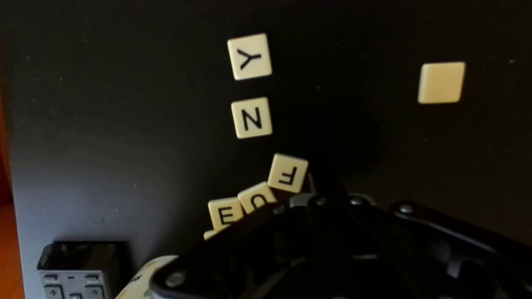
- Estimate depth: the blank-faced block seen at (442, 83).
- 150 mm
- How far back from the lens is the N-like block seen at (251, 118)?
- 160 mm
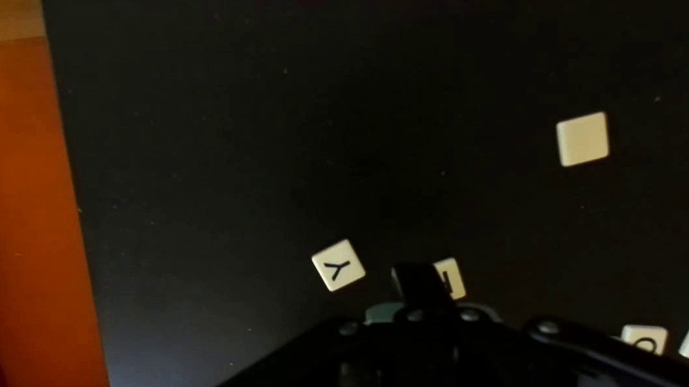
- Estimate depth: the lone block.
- 204 mm
